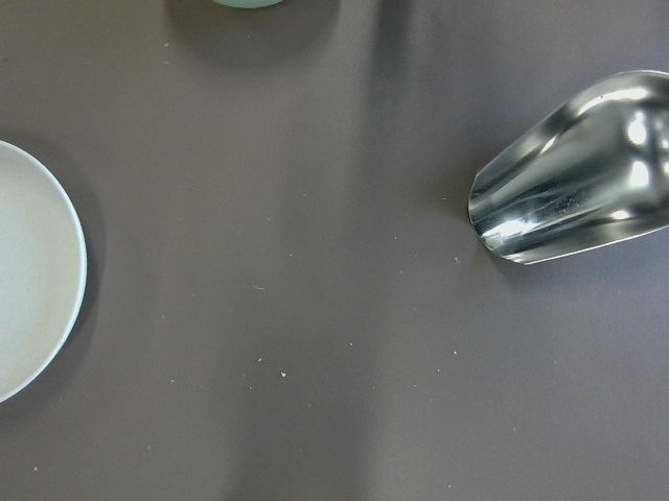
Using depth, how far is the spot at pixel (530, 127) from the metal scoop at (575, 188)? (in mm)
about 55 millimeters
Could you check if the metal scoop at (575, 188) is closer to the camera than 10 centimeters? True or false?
false
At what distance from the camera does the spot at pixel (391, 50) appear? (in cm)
about 35.1 centimeters
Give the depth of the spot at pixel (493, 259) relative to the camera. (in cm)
about 33.0 centimeters
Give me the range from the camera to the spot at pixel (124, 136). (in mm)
about 365 millimeters
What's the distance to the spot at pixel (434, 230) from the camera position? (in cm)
about 33.5 centimeters
